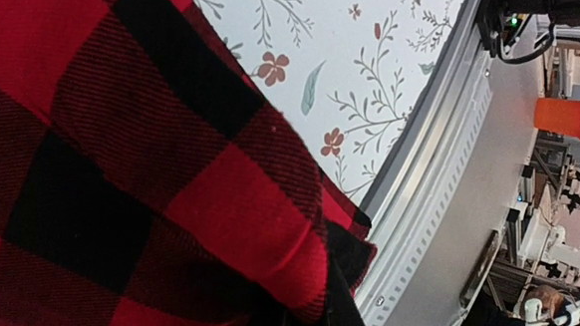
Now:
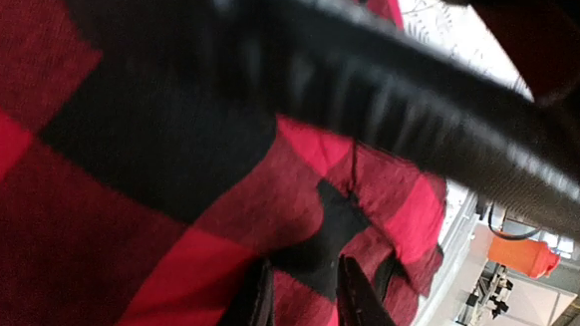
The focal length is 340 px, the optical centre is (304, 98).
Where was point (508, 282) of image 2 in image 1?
[577, 173]
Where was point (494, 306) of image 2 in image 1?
[569, 200]
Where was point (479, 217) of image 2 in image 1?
[493, 56]
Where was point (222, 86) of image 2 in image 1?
moved
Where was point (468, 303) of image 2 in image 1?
[525, 175]
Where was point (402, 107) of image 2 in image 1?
moved
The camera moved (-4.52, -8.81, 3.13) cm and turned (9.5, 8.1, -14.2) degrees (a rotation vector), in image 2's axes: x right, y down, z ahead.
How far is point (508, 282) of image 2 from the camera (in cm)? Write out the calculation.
In image 1: (577, 173)
Lens distortion: too large to triangulate
Estimated depth ≈ 269.8 cm
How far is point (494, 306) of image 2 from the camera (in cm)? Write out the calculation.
In image 1: (569, 200)
Lens distortion: too large to triangulate
Estimated depth ≈ 277.4 cm
